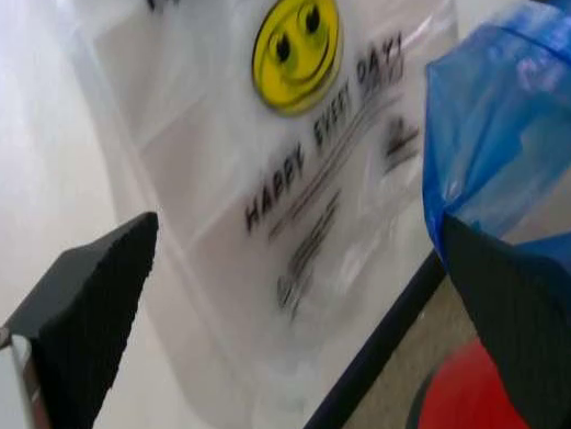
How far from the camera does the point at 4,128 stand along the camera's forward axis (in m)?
0.222

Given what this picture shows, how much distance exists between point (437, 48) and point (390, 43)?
4.6 cm

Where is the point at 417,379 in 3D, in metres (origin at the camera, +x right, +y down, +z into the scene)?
(0.180, 0.169, 0.494)

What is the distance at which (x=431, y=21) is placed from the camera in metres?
0.343

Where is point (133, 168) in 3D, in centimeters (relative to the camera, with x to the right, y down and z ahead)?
(-8.6, -1.9, 19.8)

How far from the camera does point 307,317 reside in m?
0.318

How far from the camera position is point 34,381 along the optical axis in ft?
0.220

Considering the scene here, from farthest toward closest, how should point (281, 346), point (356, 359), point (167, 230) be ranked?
point (356, 359) > point (281, 346) > point (167, 230)

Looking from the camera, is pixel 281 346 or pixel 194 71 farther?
pixel 281 346

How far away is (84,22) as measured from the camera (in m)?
0.173

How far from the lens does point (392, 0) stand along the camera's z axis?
13.14 inches

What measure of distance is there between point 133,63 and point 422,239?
0.453 m

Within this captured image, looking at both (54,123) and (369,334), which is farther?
(369,334)

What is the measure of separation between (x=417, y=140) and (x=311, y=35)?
0.523ft

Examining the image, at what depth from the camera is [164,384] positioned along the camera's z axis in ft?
1.060

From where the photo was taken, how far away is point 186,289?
0.232 metres

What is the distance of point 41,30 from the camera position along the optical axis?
0.226m

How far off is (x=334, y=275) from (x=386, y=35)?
0.179 m

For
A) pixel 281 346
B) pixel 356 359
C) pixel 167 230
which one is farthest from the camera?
pixel 356 359

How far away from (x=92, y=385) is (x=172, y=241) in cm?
14.2

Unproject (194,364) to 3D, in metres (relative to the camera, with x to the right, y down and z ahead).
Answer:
(-0.062, 0.077, 0.238)

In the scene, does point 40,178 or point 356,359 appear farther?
point 356,359

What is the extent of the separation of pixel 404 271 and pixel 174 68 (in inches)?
15.92
